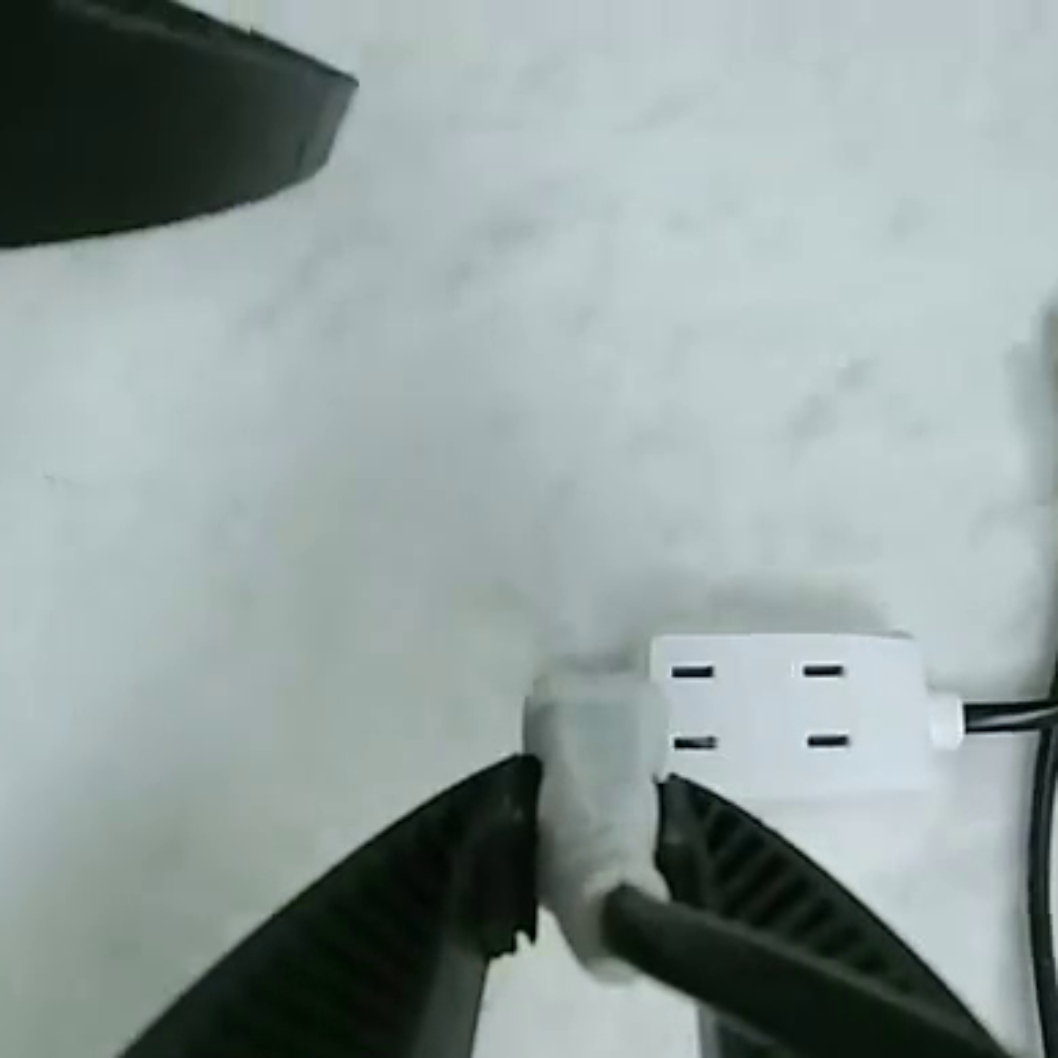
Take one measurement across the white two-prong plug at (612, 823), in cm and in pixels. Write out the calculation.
True size ~ 1.2 cm
Edges: (538, 825), (655, 822)
Size in pixels = sqrt((655 - 538)**2 + (825 - 822)**2) = 117 px
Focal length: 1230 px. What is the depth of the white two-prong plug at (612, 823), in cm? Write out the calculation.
Depth = focal length * true size / size in pixels = 1230 * 1.2 / 117 = 12.6 cm
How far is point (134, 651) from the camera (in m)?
0.227
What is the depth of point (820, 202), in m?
0.264
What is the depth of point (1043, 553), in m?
0.237
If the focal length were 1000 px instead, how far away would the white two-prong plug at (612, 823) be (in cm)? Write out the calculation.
Depth = focal length * true size / size in pixels = 1000 * 1.2 / 117 = 10.3 cm
